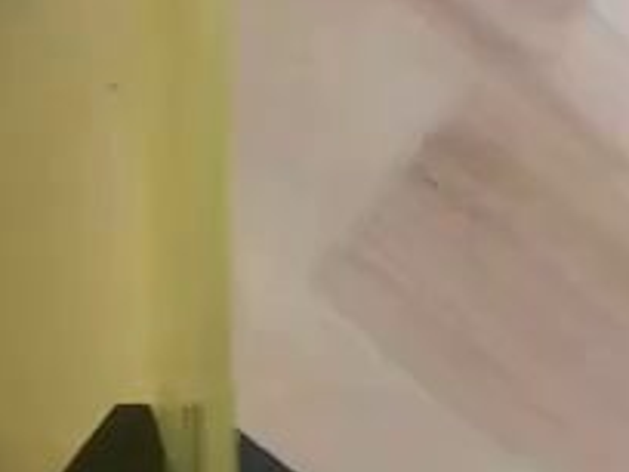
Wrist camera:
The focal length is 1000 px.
[request] How far is the point at column 16, row 171 away from the point at column 513, row 331?
(A) 7 cm
(B) 2 cm
(C) 4 cm
[reply] (A) 7 cm
[request] the depth at the point at column 97, row 29?
(A) 24 cm
(B) 5 cm
(C) 14 cm
(D) 8 cm
[reply] (C) 14 cm
[request] What's the depth of the point at column 16, row 171 in this frame?
(A) 14 cm
(B) 30 cm
[reply] (A) 14 cm
[request] What depth would a depth sensor at the camera report for the point at column 306, row 100?
(A) 28 cm
(B) 15 cm
[reply] (B) 15 cm
[request] How far is the point at column 63, row 165 from the point at column 460, row 106?
(A) 4 cm
(B) 6 cm
(C) 9 cm
[reply] (B) 6 cm
